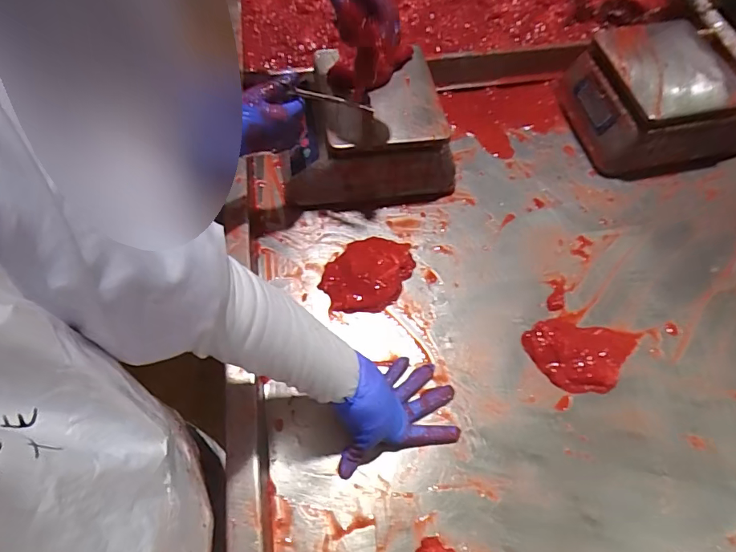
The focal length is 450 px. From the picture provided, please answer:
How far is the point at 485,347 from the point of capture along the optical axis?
0.648 meters

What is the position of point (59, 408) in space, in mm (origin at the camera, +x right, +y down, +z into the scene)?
(-149, 64, 217)

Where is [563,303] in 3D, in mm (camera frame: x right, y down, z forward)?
(300, 43, 689)

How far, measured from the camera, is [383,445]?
558 mm

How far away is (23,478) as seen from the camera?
175 mm

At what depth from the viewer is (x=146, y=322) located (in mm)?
292

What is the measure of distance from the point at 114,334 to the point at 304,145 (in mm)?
518

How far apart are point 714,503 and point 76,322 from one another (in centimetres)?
72.7

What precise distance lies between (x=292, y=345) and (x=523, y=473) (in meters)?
0.367

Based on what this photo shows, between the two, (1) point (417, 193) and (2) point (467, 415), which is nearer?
(2) point (467, 415)

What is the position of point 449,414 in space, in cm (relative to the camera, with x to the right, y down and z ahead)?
(10.9, 18.4, 59.6)

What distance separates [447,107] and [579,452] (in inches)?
24.12

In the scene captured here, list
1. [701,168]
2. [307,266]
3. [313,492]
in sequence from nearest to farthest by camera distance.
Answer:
[313,492]
[307,266]
[701,168]

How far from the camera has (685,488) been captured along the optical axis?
22.58 inches

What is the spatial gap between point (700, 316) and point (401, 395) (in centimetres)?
48.0

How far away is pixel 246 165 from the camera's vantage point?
29.66 inches

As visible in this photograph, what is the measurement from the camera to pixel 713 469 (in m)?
0.586

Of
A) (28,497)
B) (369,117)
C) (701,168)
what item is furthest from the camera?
(701,168)

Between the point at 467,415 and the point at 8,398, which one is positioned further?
the point at 467,415

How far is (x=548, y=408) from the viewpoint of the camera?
0.608 meters

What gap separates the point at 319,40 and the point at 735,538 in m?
1.031

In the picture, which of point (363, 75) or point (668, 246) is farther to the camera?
point (668, 246)

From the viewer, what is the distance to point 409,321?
66.0cm
